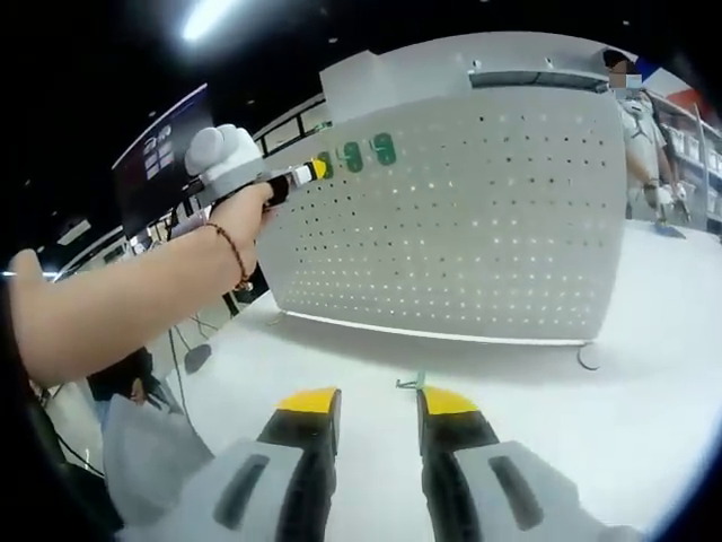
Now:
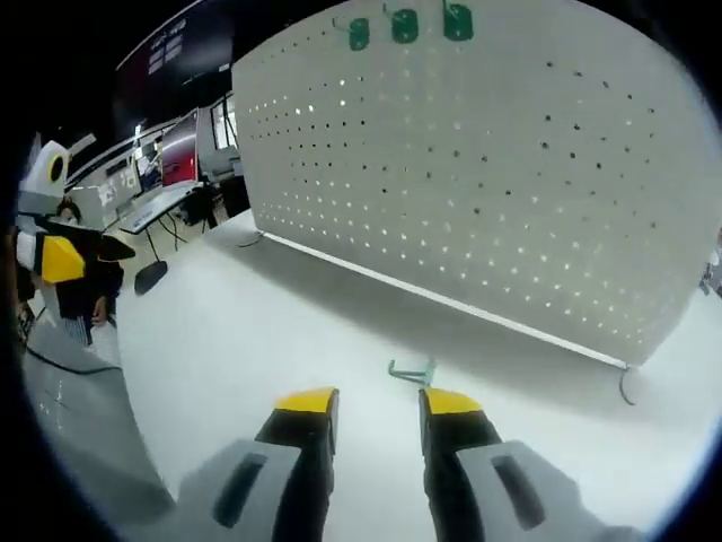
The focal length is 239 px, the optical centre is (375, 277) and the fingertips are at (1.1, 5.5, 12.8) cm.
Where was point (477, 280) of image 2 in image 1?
[457, 304]
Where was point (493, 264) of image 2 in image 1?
[464, 291]
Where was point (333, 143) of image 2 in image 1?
[327, 233]
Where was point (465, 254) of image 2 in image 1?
[443, 290]
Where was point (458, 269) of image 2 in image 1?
[441, 300]
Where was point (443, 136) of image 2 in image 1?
[409, 216]
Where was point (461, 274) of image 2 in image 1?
[445, 303]
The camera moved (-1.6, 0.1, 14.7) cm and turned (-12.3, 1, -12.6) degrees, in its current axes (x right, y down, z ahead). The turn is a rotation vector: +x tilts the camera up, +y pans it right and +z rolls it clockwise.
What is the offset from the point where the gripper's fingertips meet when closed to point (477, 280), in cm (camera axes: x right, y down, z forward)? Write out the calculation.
Match in image 1: (457, 304)
Lens distortion: too large to triangulate
Depth ≈ 24.6 cm
Right of the camera ≈ 11.2 cm
Down from the camera ≈ 0.4 cm
From the fingertips = (right, down, depth) - fingertips = (11.2, 0.4, 24.6) - (1.1, 5.5, 12.8) = (10.1, -5.1, 11.8) cm
Between the fingers? no
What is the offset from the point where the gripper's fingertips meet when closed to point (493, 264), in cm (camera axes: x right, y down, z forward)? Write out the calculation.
Match in image 1: (464, 291)
Lens distortion: too large to triangulate
Depth ≈ 22.6 cm
Right of the camera ≈ 12.2 cm
Down from the camera ≈ -1.3 cm
From the fingertips = (right, down, depth) - fingertips = (12.2, -1.3, 22.6) - (1.1, 5.5, 12.8) = (11.1, -6.8, 9.8) cm
Between the fingers? no
